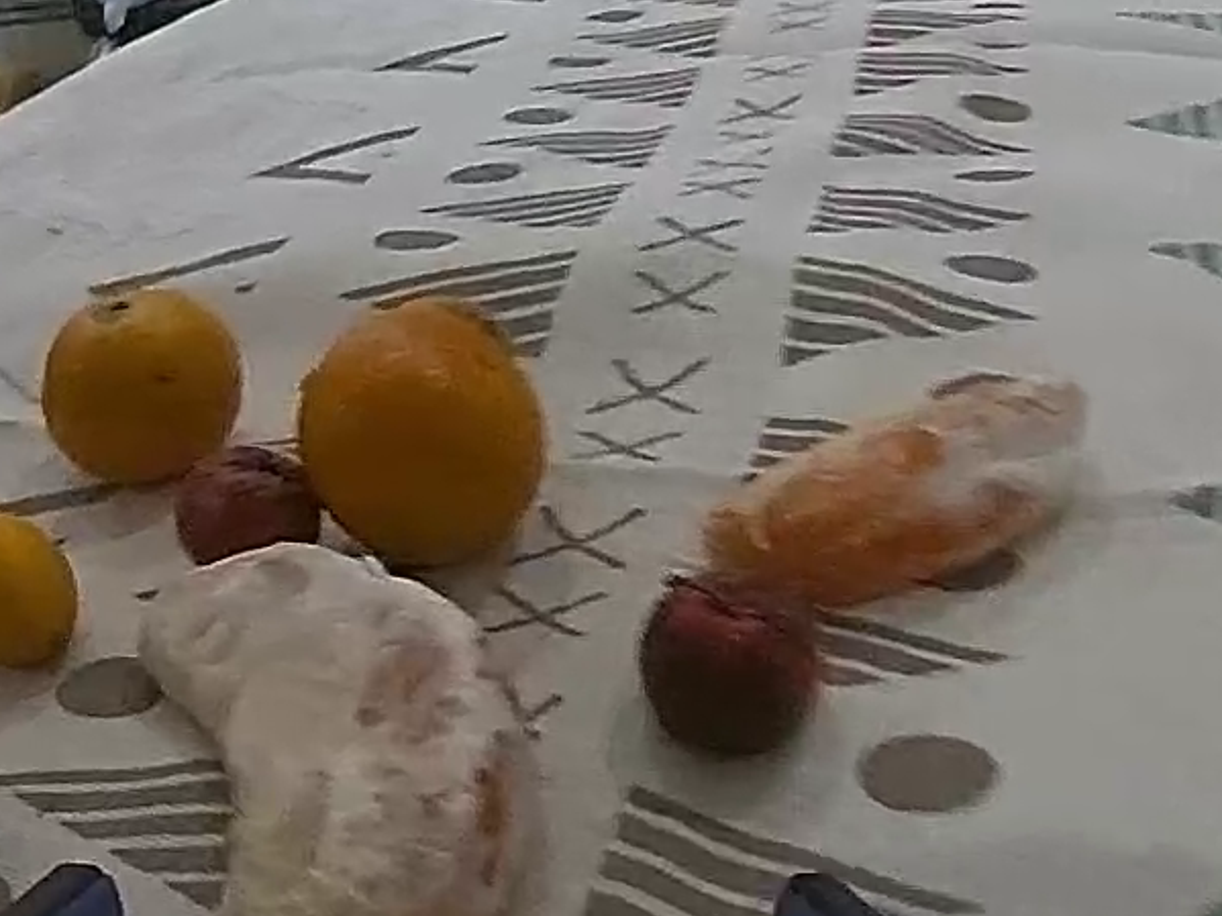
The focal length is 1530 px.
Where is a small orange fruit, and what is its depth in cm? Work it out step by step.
Position in the image: (143, 376)
Endpoints: (43, 385), (239, 385)
Size in the image = 239 − 43 = 196 px
Real size ≈ 3.7 cm
Distance from the camera = focal length × real size / size in the image = 1530 × 3.7 / 196 = 28.9 cm
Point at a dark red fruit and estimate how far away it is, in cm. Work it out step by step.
Position in the image: (731, 651)
Endpoints: (639, 650), (817, 685)
Size in the image = √((817 − 639)² + (685 − 650)²) = 181 px
Real size ≈ 2.5 cm
Distance from the camera = focal length × real size / size in the image = 1530 × 2.5 / 181 = 21.1 cm
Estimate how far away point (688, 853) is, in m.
0.193
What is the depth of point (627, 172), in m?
0.366
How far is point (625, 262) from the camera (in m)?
0.315
